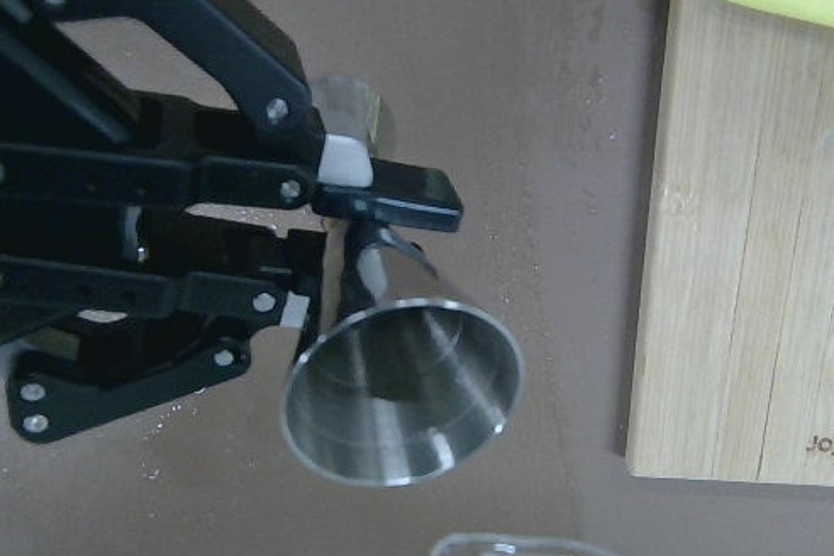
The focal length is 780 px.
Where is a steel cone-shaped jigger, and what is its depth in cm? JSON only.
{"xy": [402, 387], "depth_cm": 18.2}
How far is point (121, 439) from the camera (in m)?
0.423
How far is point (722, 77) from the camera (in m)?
0.336
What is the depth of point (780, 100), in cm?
33.7
